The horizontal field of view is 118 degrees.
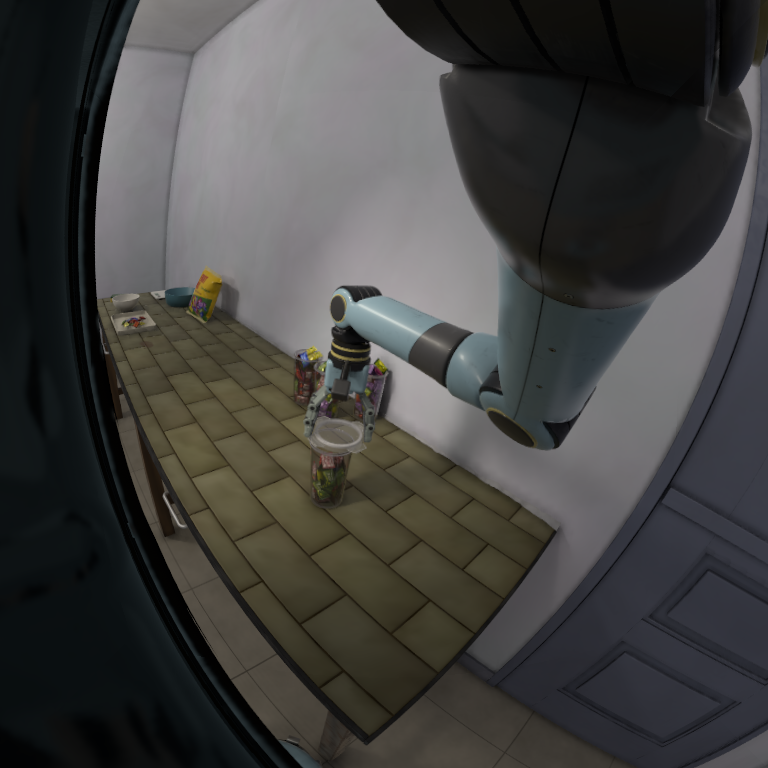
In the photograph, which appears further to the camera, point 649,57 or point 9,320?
point 9,320

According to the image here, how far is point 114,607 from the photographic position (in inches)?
3.37

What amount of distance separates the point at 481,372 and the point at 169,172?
2.868 metres

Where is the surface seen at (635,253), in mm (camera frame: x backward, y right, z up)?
(-86, 72, 38)

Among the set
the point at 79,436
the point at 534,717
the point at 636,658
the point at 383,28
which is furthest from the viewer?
the point at 534,717

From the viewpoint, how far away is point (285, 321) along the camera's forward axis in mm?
1355

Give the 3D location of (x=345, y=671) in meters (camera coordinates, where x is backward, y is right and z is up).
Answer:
(-0.417, -0.054, -0.405)

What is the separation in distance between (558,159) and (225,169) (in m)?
1.937

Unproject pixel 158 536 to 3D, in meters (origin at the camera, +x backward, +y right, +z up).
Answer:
(-1.316, -0.972, -0.657)

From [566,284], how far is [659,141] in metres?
0.063

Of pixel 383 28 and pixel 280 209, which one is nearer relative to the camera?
pixel 383 28

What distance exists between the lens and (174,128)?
1.966 metres

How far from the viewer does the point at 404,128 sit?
0.818 meters

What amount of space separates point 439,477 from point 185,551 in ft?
3.766

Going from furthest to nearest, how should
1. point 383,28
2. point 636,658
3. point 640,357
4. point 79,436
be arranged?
1. point 383,28
2. point 636,658
3. point 640,357
4. point 79,436

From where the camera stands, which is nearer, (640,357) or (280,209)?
(640,357)

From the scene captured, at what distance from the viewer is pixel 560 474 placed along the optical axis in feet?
2.433

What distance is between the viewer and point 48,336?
2.82 inches

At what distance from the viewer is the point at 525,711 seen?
88.2 centimetres

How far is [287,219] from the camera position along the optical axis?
1.232 meters

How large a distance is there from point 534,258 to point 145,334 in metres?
1.611

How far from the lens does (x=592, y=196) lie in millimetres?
82

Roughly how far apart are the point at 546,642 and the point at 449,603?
0.575 m
